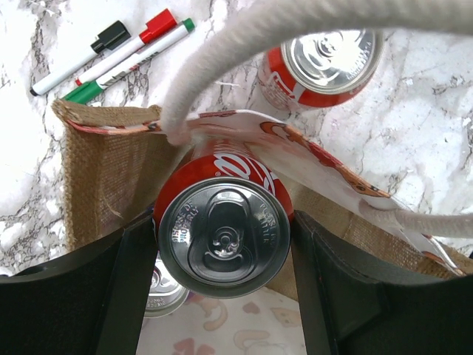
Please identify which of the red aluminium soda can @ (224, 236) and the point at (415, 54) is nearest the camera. red aluminium soda can @ (224, 236)
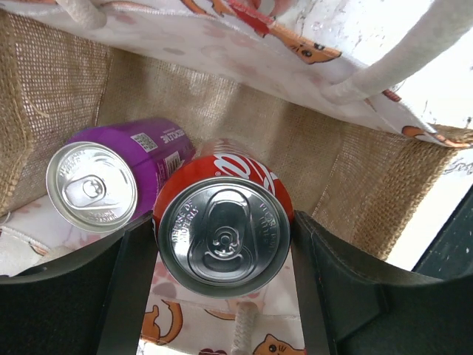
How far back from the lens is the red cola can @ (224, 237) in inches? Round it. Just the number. 5
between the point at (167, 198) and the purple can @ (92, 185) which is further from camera purple can @ (92, 185)
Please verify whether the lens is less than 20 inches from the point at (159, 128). Yep.
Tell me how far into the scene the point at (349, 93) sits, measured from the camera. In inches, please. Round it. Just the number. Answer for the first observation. 6
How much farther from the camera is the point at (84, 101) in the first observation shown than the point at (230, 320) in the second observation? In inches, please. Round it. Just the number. 3
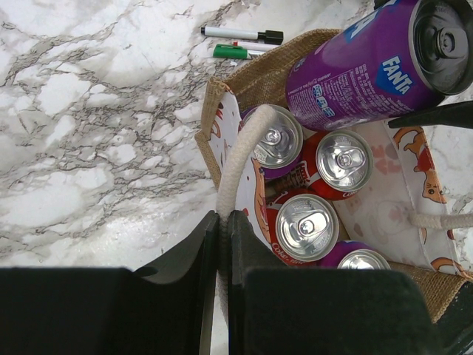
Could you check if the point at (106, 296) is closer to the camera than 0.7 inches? Nope.
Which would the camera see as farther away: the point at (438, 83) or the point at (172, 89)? point at (172, 89)
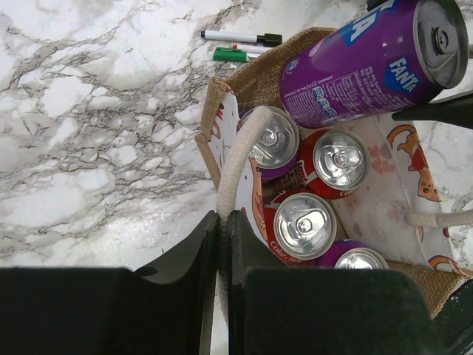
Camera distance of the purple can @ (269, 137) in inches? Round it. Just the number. 9
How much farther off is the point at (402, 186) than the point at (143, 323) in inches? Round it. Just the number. 8
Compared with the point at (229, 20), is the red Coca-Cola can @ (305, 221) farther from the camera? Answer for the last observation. Nope.
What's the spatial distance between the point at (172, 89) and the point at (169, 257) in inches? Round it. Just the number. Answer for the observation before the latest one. 12
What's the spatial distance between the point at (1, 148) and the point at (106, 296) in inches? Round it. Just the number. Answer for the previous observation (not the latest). 14
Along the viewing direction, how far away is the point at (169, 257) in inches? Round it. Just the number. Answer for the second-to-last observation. 3
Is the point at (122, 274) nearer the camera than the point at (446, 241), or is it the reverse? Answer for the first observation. point at (122, 274)
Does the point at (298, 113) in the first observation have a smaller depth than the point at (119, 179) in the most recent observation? Yep.
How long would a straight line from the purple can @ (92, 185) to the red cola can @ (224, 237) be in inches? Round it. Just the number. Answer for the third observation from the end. 4
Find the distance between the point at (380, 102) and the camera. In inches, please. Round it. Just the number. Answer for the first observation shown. 11
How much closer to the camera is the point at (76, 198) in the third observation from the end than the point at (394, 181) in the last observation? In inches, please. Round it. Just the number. 4
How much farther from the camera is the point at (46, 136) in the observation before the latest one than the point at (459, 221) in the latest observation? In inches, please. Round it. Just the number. 4
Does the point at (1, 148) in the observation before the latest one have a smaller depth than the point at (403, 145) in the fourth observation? Nope.
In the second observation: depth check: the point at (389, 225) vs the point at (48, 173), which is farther point at (48, 173)
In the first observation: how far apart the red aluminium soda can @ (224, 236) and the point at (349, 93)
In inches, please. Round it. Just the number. 4
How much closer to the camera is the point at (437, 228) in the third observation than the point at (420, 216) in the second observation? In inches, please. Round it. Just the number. 2
